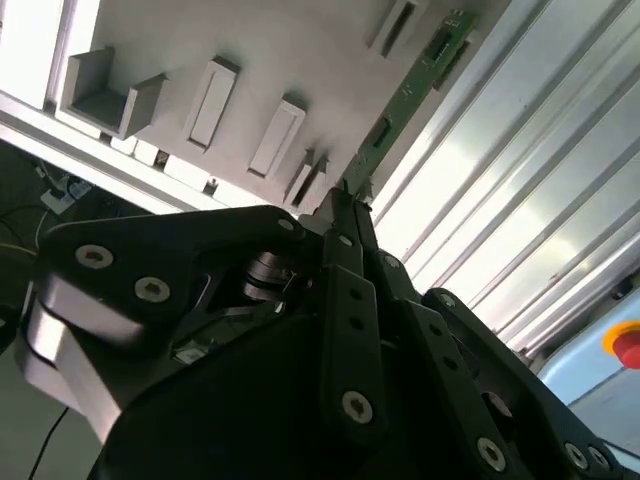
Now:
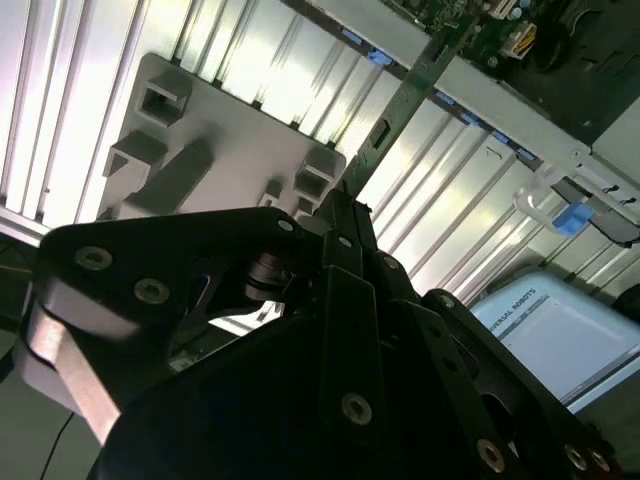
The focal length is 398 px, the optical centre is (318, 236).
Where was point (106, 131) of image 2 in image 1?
out of view
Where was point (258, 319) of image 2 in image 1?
hidden
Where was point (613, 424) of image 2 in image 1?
out of view
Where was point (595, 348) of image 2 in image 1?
out of view
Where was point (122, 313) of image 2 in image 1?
on the gripper
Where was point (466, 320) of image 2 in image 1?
on the gripper
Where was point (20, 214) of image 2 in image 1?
out of view
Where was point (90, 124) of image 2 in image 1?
out of view
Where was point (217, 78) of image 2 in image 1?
out of view
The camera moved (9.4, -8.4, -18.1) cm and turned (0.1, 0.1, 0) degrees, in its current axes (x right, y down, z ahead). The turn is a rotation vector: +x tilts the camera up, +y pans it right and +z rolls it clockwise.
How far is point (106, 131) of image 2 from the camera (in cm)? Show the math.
Same point in image 1: out of view, so can't triangulate
Depth by eye ≈ 38.6 cm
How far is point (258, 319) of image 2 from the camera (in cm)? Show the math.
Same point in image 1: hidden, so can't triangulate
Depth by eye ≈ 50.8 cm
